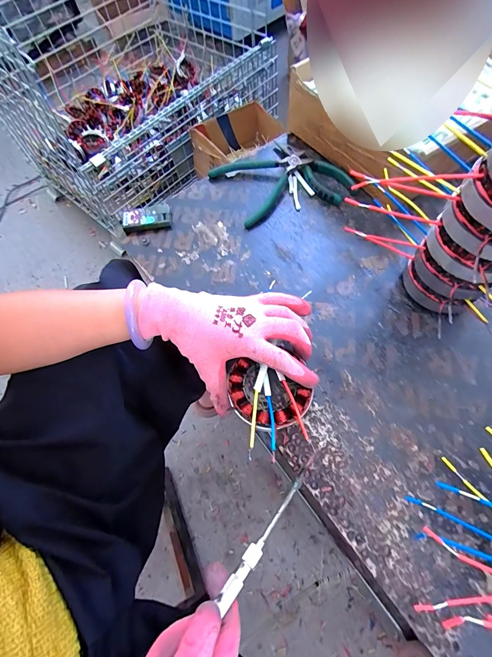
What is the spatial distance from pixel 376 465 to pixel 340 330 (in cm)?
15.0

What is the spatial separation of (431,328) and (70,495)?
0.455 metres

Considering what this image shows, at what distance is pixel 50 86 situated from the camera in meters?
1.293

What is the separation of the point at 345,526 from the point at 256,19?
1.425 metres

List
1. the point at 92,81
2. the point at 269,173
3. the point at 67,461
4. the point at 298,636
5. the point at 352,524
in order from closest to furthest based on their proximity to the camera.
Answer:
the point at 352,524 → the point at 67,461 → the point at 269,173 → the point at 298,636 → the point at 92,81

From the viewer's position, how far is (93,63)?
1.268m

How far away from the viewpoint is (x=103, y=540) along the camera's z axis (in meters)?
0.368

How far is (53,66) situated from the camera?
1198mm

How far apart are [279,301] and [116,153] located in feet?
2.715

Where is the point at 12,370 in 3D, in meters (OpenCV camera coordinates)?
(-0.234, 0.042, 0.317)

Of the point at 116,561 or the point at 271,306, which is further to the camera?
the point at 116,561

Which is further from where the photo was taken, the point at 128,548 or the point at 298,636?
the point at 298,636

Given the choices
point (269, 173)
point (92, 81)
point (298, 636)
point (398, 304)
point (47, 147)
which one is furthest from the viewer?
point (92, 81)

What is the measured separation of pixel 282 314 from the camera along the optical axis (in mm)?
317

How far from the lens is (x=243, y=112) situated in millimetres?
1027

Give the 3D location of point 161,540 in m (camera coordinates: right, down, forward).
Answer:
(-0.203, 0.508, 0.758)

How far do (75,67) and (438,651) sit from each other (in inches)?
74.99

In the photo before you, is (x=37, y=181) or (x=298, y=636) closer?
(x=298, y=636)

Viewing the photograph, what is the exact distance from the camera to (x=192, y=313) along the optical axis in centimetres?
29.7

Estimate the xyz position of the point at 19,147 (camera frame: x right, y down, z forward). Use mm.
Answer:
(-846, -677, 1182)

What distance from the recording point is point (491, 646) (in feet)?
0.823

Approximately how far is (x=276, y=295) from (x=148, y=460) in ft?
0.991

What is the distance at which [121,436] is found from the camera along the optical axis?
394 millimetres
